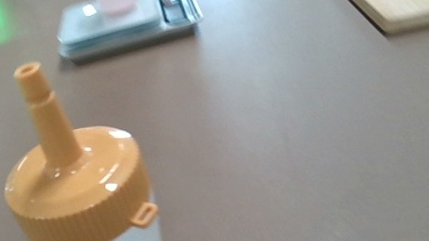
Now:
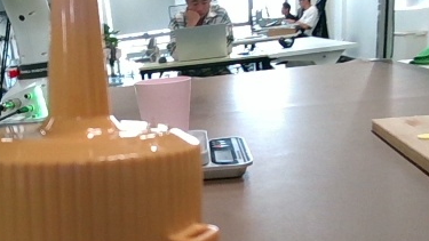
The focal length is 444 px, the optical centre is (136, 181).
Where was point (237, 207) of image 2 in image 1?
[193, 64]
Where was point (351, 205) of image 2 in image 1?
[288, 45]
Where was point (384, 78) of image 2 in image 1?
out of view
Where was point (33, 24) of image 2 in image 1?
out of view
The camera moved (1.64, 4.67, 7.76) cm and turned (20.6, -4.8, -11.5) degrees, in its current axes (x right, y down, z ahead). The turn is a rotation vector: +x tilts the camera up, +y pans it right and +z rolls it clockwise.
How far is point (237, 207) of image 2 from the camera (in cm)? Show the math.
Same point in image 1: (193, 64)
Lens distortion: small
Corrected for the turn = (193, 64) rotated by (-20.6, 4.8, 11.5) degrees = (236, 242)
Shift in y = 242 − 207 = 35 px
Pixels from centre = 242 − 181 = 61 px
Depth = (focal length × move down − pixels from centre × move ahead) / shift = (444 × 4.67 − 61 × 7.76) / 35 = (2073.48 − 473.36) / 35 = 1600.12 / 35 = 45.7 cm
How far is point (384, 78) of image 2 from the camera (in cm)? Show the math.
Same point in image 1: out of view, so can't triangulate
Estimated depth ≈ 119.9 cm
